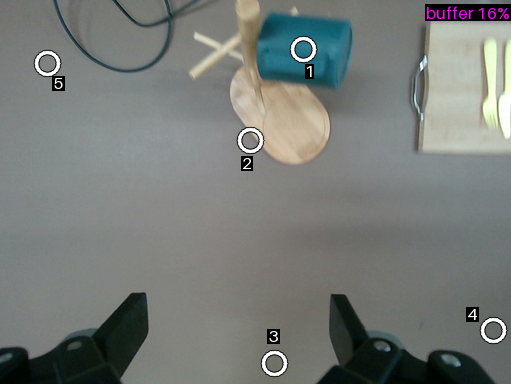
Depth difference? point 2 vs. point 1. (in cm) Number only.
26.3
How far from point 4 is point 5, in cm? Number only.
104.9
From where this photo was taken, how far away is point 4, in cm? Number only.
64.5
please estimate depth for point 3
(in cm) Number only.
65.1
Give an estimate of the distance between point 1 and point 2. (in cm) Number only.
27.7
